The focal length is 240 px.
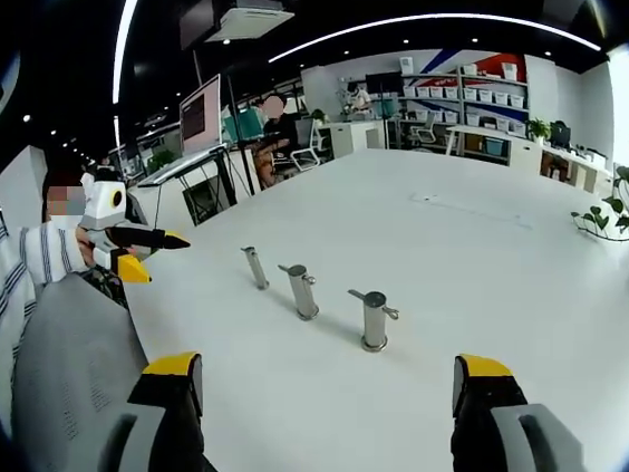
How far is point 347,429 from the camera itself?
0.462 ft

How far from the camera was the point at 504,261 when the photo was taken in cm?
27.1

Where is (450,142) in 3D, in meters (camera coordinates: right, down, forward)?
(1.689, -1.213, 2.465)

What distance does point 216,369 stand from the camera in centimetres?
20.7

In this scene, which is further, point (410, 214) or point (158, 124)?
point (158, 124)

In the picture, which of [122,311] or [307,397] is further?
[122,311]

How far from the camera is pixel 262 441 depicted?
0.137 m

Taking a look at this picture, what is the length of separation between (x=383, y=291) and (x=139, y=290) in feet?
1.427

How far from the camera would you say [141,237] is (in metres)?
0.277

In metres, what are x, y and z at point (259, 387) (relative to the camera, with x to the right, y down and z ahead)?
(-0.053, 0.142, 0.186)

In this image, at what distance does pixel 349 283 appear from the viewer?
0.298 m

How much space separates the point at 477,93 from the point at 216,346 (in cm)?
533.4

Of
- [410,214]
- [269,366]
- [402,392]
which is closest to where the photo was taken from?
[402,392]

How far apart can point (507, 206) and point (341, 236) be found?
0.412 metres

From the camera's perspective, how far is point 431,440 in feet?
0.374

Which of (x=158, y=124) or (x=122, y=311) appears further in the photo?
(x=158, y=124)

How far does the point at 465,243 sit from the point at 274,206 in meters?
0.440

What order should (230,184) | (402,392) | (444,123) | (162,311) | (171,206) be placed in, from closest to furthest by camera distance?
1. (402,392)
2. (162,311)
3. (230,184)
4. (171,206)
5. (444,123)

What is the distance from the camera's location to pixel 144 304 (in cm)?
32.2

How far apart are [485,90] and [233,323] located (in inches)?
208.76

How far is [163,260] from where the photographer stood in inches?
17.61

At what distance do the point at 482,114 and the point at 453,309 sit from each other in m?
5.123

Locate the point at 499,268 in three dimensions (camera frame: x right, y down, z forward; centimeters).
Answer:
(26.6, 4.1, 26.3)
